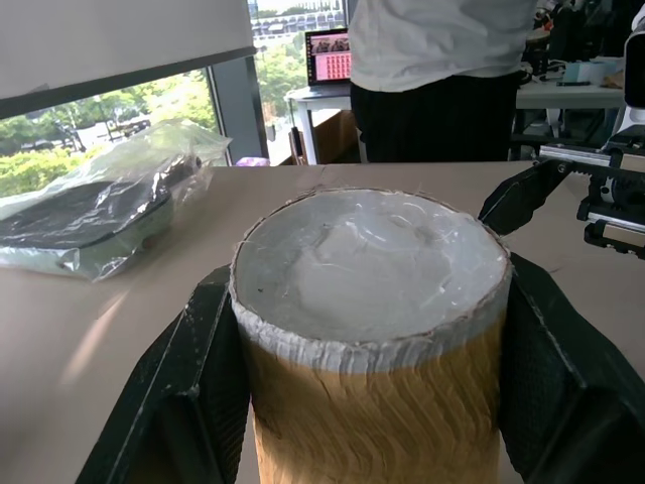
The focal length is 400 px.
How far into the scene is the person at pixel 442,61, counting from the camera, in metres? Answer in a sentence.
Looking through the camera, the person at pixel 442,61 is about 0.728 metres away.
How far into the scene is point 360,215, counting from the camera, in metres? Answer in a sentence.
Looking through the camera, point 360,215 is about 0.091 metres away.
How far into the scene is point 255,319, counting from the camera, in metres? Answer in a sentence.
Looking through the camera, point 255,319 is about 0.068 metres away.
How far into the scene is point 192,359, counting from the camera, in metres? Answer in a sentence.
Looking through the camera, point 192,359 is about 0.062 metres away.
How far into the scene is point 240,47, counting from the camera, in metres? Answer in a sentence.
Looking through the camera, point 240,47 is about 1.257 metres away.
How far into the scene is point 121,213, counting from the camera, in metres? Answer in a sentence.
Looking through the camera, point 121,213 is about 0.457 metres away.
